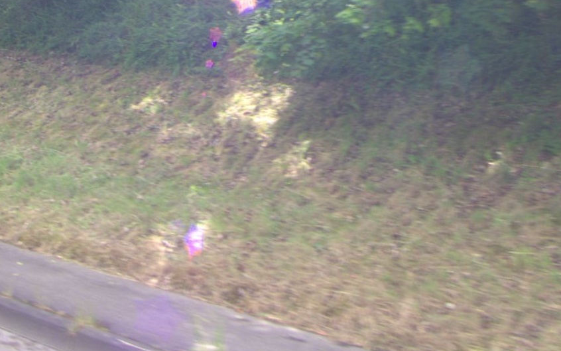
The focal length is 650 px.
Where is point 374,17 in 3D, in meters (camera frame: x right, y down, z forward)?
(1.04, -1.70, 7.41)

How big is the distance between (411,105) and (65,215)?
4.92 meters

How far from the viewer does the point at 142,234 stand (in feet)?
21.4

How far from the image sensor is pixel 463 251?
6.22 m

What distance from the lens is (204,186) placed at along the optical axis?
7768 millimetres

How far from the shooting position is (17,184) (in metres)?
7.70

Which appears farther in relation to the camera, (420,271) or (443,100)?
(443,100)

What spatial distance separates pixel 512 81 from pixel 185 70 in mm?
5141

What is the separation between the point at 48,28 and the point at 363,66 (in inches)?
271

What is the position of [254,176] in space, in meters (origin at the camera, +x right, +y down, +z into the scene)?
(-0.33, 0.00, 8.01)

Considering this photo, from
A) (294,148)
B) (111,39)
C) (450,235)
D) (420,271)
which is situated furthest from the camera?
(111,39)

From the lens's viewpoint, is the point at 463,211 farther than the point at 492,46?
No

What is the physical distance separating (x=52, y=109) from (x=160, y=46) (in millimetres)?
2404

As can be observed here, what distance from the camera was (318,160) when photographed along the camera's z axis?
8315mm

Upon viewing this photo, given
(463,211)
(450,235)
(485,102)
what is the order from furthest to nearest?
(485,102) > (463,211) > (450,235)

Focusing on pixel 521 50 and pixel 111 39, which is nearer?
pixel 521 50

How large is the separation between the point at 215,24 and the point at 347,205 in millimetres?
5851

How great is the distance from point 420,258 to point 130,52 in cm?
741

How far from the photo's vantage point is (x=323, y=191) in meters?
7.58

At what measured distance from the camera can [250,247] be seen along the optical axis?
6223 millimetres

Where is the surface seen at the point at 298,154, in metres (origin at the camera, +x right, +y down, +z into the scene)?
(0.20, -0.25, 8.39)

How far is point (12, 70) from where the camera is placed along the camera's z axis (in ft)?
39.6

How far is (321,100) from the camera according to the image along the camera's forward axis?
32.1 ft
